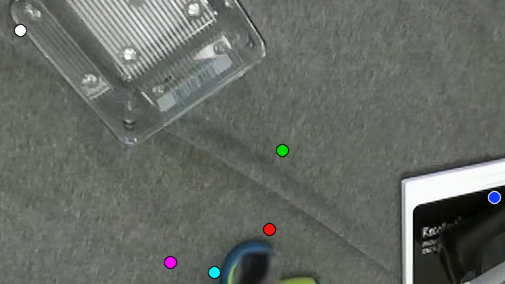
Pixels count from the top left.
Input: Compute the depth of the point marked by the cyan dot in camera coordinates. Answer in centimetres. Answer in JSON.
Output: {"result_cm": 55.0}
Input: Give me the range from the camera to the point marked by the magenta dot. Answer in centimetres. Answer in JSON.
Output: {"result_cm": 54.1}
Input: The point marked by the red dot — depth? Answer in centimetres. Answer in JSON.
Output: {"result_cm": 54.5}
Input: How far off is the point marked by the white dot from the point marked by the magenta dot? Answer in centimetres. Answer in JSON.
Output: {"result_cm": 19.9}
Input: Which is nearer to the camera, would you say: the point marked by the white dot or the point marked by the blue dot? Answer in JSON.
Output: {"result": "point marked by the white dot"}
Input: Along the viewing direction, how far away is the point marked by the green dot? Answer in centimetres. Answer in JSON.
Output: {"result_cm": 52.0}
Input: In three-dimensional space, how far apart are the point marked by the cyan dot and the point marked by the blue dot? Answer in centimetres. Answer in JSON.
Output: {"result_cm": 24.1}
